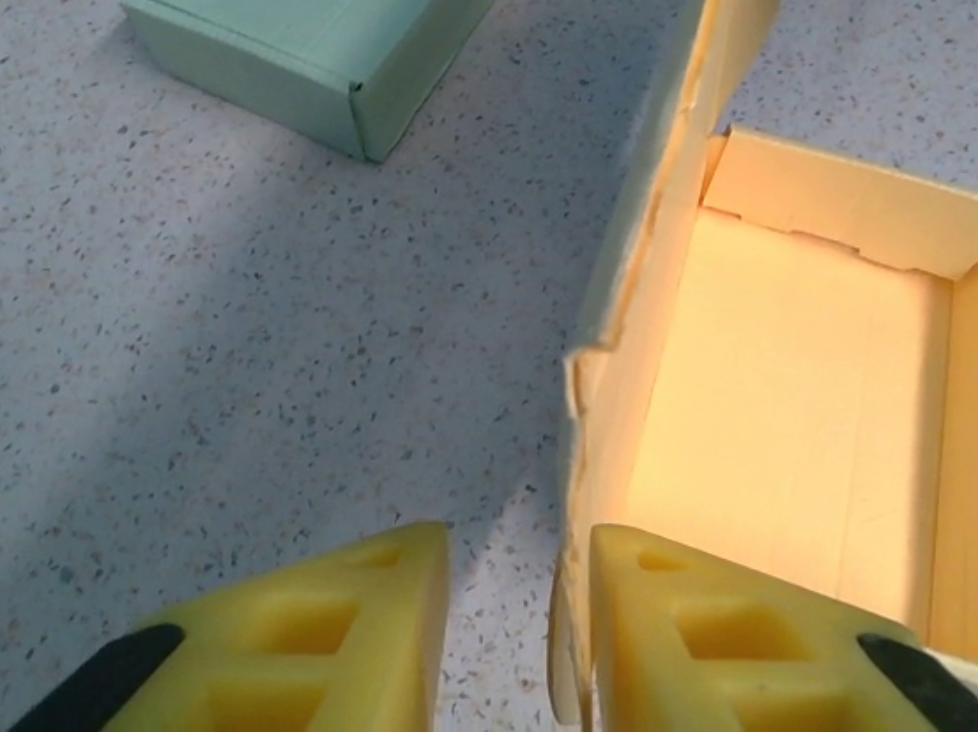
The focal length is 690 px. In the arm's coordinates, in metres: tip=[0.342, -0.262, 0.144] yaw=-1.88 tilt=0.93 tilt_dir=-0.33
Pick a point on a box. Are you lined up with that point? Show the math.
Box: pixel (315, 6)
Where the gripper would land if it went straight down: (508, 607)
Gap right in the image: about -0.076 m
Gap up in the image: about 0.202 m
Image right, in the arm's axes = (cos(yaw), sin(yaw)) = (cos(-1.88), sin(-1.88)) = (-0.304, -0.953)
Image up, in the arm's axes = (-sin(yaw), cos(yaw)) = (0.953, -0.304)
Move = gap right * image right + gap up * image up = -0.076 * (-0.304, -0.953) + 0.202 * (0.953, -0.304) = (0.216, 0.011) m
New position = tip + move = (0.342, -0.262) + (0.216, 0.011) = (0.558, -0.251) m
Length of the move = sqrt(0.216^2 + 0.011^2) = 0.216 m
Lined up (within 0.02 m)? 0.216 >= 0.02, so no
